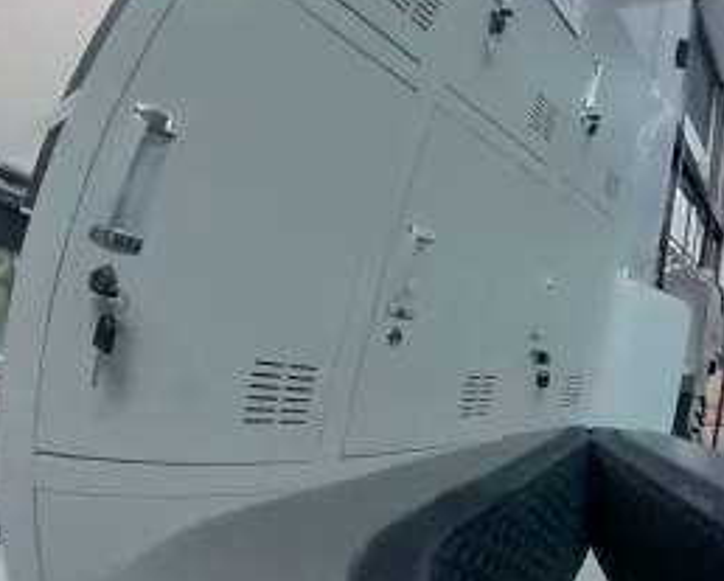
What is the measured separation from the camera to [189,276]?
0.39 metres

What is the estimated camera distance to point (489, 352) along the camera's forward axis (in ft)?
1.99

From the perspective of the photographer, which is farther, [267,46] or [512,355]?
[512,355]

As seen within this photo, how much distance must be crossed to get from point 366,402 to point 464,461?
0.42 meters

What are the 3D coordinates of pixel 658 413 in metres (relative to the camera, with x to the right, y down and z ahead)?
(0.778, 0.385, 0.976)

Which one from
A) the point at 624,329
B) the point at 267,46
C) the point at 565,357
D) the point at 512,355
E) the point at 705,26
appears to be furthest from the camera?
the point at 705,26

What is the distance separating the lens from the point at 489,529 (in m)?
0.08

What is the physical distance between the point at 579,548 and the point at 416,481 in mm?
48

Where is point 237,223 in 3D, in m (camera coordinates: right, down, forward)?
(-0.110, -0.056, 0.400)

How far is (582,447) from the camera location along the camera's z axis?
0.301ft

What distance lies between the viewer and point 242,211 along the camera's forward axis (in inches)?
15.77

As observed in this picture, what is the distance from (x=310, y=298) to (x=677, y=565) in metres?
0.40

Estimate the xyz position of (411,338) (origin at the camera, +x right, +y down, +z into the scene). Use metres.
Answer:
(0.056, 0.057, 0.525)

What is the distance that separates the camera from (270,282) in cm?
42.6

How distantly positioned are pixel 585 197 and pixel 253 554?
78.9cm

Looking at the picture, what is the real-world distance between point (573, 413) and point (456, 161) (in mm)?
575

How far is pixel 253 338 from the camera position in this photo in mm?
426

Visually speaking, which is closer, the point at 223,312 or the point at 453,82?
the point at 223,312

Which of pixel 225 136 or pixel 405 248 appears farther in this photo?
pixel 405 248

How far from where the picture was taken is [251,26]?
0.36 m

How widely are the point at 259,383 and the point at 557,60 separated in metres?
0.64

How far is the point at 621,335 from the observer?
2.749 ft

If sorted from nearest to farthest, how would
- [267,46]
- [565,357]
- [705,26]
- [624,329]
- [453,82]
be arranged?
[267,46]
[453,82]
[565,357]
[624,329]
[705,26]
